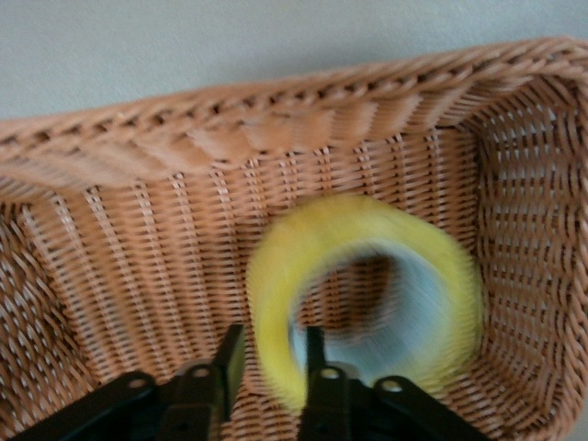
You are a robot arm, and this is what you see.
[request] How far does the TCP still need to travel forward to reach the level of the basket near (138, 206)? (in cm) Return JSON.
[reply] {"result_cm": 5.6}
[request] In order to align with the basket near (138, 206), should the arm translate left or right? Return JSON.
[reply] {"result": "left"}
